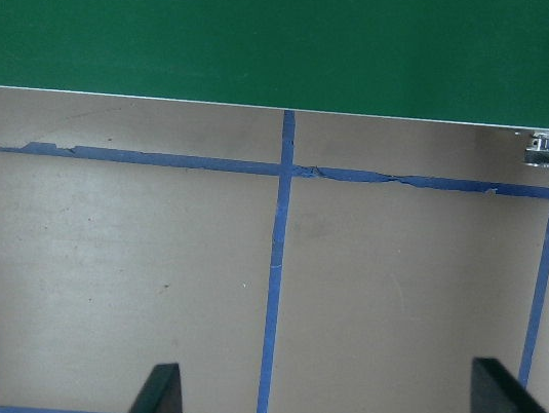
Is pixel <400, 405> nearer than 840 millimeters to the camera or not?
yes
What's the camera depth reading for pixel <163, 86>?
322 millimeters
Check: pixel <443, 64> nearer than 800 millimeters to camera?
yes
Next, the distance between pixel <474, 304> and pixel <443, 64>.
225 millimeters
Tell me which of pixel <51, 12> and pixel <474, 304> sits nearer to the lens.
pixel <51, 12>
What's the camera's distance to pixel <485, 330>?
434 millimeters
